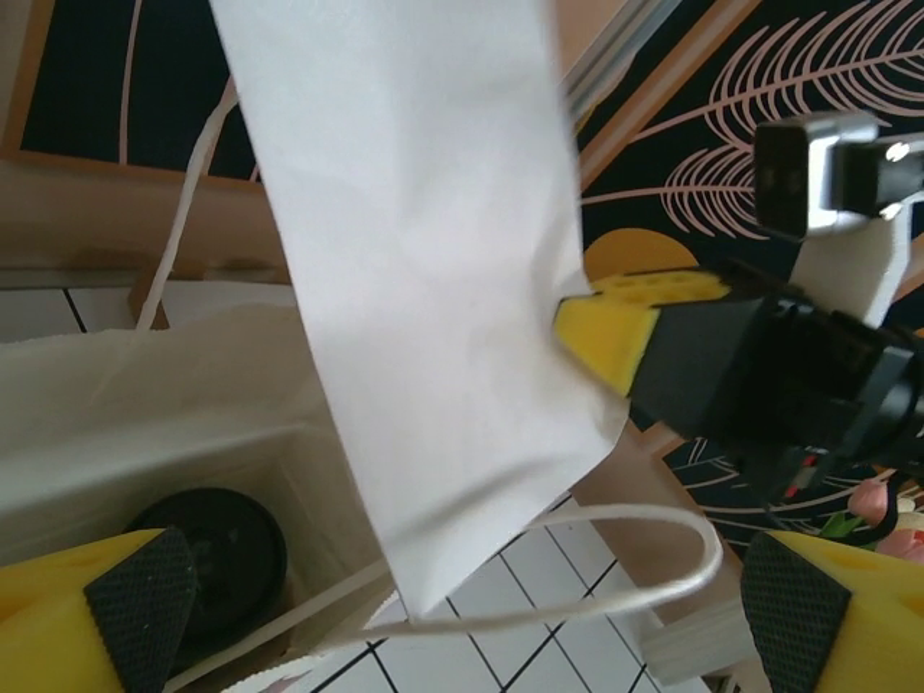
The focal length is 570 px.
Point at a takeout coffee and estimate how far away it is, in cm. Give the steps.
Location: (218, 556)
Edges: (193, 489), (236, 639)
Span in pixels = √((236 - 193)² + (639 - 489)²) = 156 px
Actual span ≈ 8.2 cm
Depth = focal length × actual span / span in pixels = 570 × 8.2 / 156 = 30.0 cm
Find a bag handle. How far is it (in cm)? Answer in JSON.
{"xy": [635, 556], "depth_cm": 78.9}
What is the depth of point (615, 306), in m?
0.21
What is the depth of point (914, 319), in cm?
57.1
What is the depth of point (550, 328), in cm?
22.6
